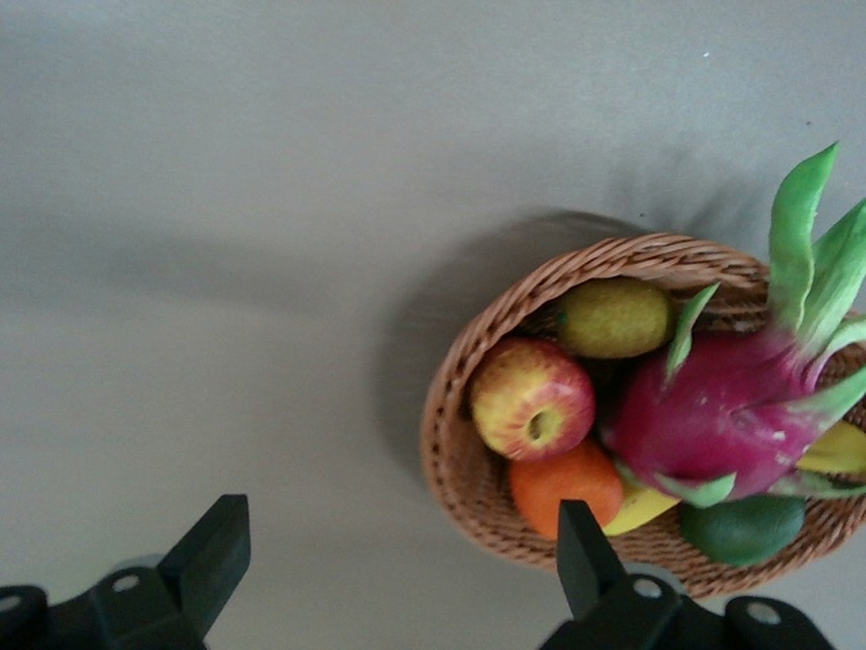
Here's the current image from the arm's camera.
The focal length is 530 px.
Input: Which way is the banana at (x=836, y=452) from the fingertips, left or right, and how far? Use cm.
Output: Right by 22.7 centimeters
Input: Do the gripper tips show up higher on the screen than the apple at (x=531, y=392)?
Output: No
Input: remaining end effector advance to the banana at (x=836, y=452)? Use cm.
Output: 11.8 centimeters
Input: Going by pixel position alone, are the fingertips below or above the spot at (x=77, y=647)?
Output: Above
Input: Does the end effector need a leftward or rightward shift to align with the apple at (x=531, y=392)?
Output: Right
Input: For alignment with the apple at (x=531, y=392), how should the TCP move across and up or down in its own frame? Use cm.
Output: Right by 5.9 centimeters and up by 2.0 centimeters
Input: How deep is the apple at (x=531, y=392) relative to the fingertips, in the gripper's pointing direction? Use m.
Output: 0.114 meters
